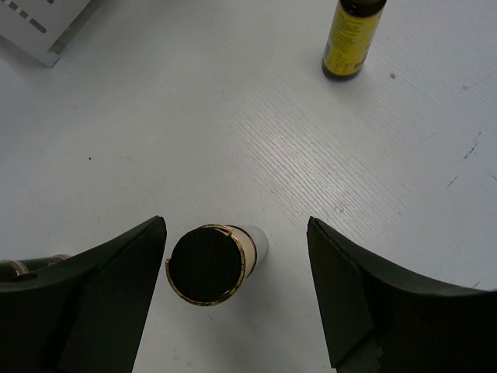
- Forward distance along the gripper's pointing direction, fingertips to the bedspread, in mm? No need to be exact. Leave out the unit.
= No bedspread in this image.
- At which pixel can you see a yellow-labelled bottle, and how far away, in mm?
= (353, 40), 264 millimeters
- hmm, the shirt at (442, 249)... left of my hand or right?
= Can't see any shirt.
